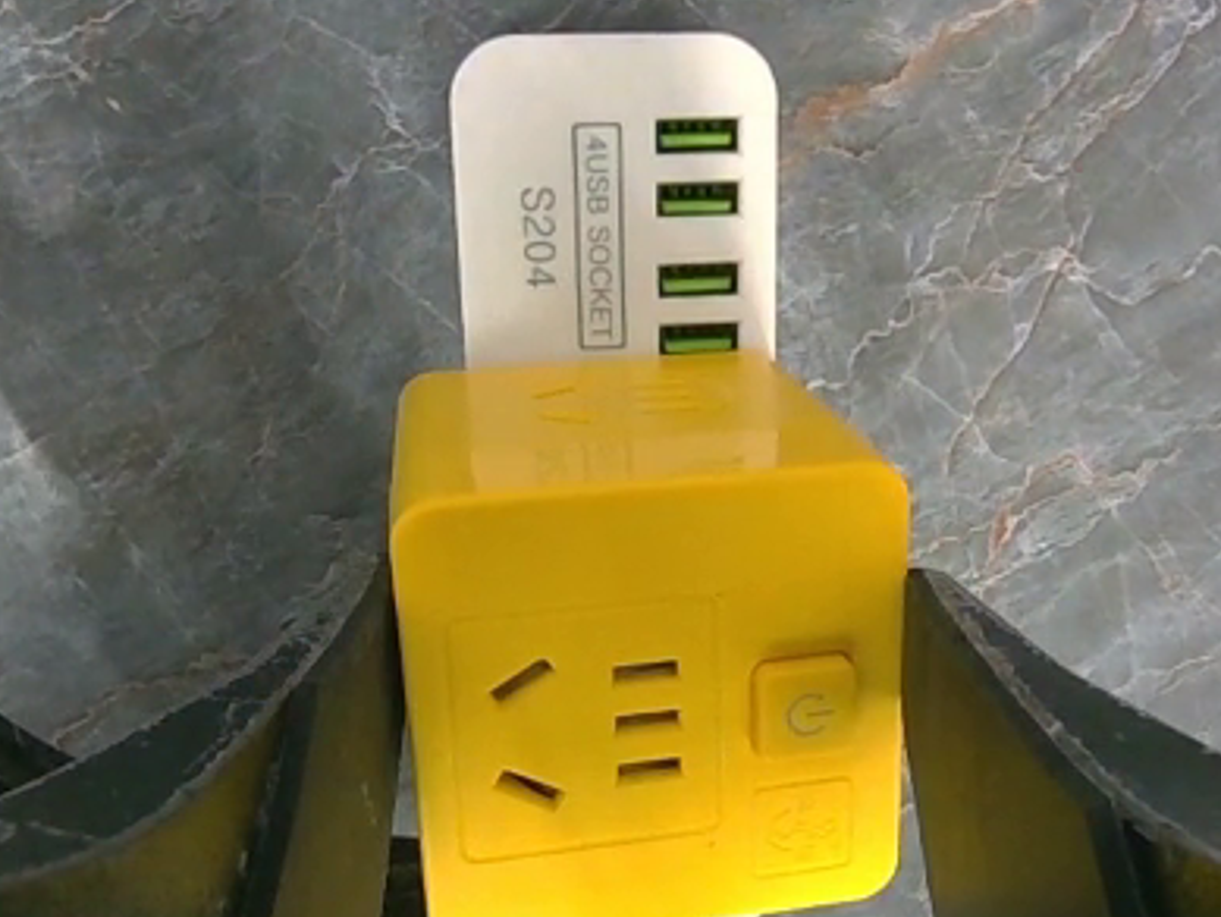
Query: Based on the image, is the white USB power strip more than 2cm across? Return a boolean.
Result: true
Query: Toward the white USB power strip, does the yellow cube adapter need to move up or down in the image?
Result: up
